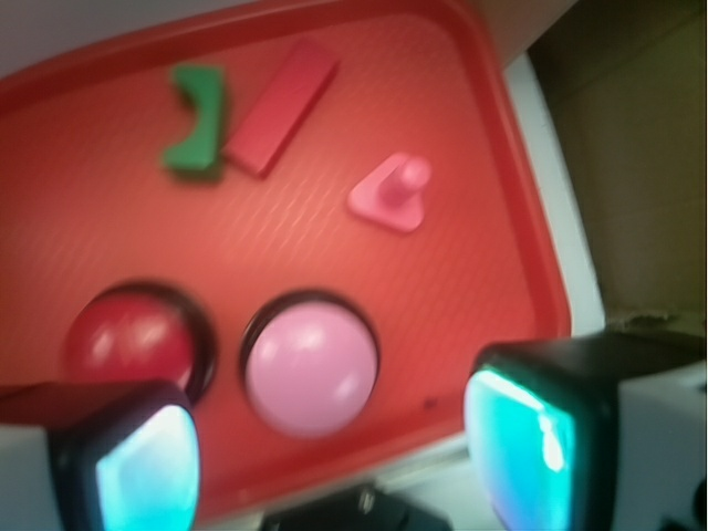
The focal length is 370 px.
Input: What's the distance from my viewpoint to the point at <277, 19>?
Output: The camera is 22.6 cm from the point at <277, 19>.
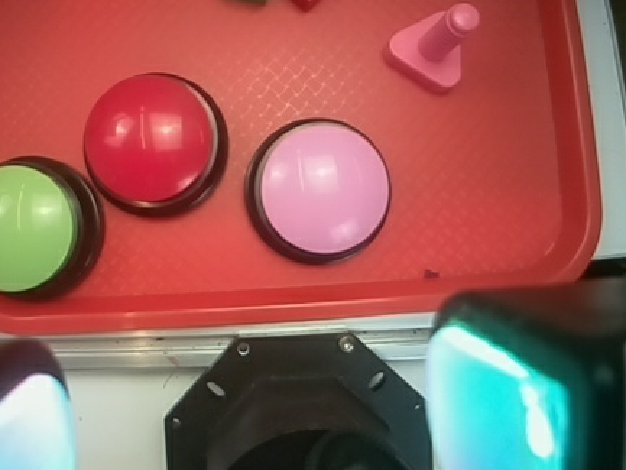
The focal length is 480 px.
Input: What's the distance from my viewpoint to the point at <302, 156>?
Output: The camera is 26.7 cm from the point at <302, 156>.
